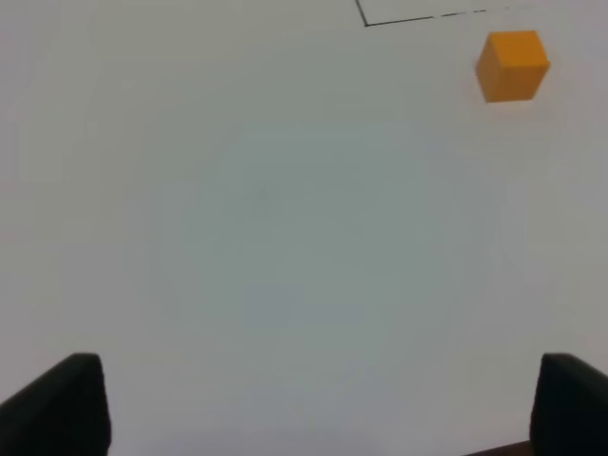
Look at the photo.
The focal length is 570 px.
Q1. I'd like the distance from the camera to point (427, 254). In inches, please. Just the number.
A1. 14.7

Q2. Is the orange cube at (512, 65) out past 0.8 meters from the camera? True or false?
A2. false

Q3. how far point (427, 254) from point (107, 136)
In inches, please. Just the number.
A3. 9.6

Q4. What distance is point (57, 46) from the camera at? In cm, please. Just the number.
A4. 47.2

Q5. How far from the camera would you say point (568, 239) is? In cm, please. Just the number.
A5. 38.3

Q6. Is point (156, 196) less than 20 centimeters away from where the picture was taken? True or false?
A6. false

